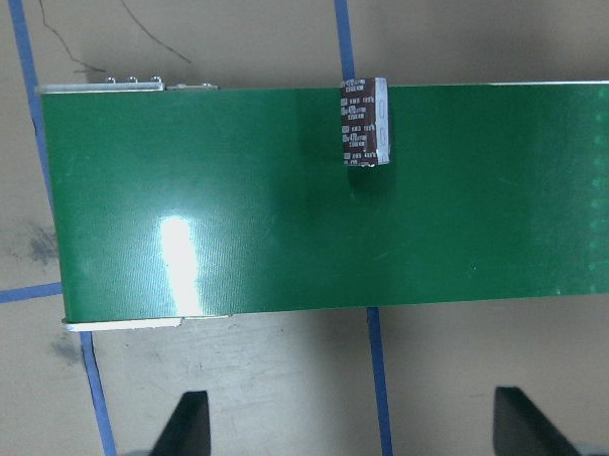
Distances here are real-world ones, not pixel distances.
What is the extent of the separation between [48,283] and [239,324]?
0.518 ft

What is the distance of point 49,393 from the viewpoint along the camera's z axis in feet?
1.301

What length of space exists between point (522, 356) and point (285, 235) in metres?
0.257

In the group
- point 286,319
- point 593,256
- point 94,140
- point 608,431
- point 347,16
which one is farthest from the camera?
point 608,431

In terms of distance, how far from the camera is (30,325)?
387mm

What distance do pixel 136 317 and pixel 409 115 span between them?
22.9 cm

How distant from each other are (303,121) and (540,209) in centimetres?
17.8

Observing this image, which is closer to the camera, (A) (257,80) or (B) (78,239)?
(B) (78,239)

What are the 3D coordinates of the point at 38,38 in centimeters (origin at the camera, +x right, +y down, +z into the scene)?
(-20.0, -14.3, 35.5)

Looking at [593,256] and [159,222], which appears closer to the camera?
[159,222]

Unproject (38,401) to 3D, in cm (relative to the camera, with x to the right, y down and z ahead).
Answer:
(-22.5, 14.7, 39.7)

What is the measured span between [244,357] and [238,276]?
0.379 ft

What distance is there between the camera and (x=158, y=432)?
0.407 meters

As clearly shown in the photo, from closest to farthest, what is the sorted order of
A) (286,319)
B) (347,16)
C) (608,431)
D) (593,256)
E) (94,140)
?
1. (94,140)
2. (593,256)
3. (347,16)
4. (286,319)
5. (608,431)

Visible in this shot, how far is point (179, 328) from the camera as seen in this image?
39.4 cm

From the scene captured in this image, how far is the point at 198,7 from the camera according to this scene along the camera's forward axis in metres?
0.357

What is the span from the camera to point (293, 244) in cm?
31.8

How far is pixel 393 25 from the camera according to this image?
366 millimetres

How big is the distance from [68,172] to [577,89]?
13.66 inches

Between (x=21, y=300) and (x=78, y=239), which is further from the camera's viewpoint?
(x=21, y=300)

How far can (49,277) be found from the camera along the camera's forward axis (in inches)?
15.04

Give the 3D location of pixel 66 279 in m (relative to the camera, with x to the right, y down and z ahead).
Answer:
(-0.159, 0.034, 0.313)

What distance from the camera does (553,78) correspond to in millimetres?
379
